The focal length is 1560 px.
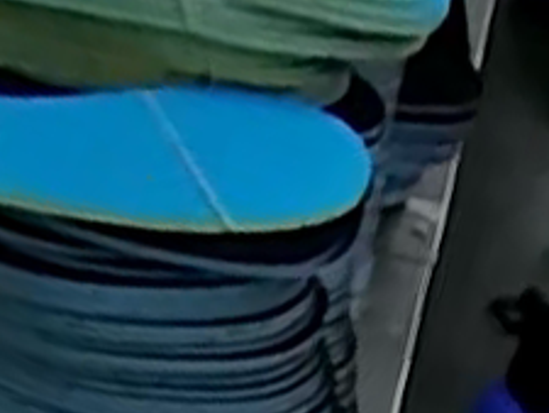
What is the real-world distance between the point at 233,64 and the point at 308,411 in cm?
13.3

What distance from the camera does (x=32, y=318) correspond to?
55.0 cm

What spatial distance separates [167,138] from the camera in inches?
21.50

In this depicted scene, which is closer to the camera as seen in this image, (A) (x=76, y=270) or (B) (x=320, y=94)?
(A) (x=76, y=270)

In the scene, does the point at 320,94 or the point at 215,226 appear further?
the point at 320,94

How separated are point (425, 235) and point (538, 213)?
6.7cm

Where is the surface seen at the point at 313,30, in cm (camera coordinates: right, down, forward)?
(1.4, -6.2, 55.2)

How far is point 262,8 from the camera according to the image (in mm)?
542

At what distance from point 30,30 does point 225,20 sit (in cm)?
8.4

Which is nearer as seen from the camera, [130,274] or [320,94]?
[130,274]

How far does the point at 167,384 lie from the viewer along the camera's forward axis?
56.0 centimetres

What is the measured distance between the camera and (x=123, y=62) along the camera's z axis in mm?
590

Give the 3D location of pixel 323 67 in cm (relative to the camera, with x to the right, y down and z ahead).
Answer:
(1.8, -5.3, 59.8)

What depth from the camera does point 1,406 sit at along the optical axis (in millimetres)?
587

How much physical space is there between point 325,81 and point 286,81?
0.80 inches

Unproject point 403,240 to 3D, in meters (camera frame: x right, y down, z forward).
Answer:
(0.072, 0.019, 0.893)

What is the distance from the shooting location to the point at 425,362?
0.767 meters

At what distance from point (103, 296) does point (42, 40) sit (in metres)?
0.114

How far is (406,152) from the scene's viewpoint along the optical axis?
33.42 inches

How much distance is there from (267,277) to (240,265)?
0.040 feet

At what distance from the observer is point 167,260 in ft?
1.717
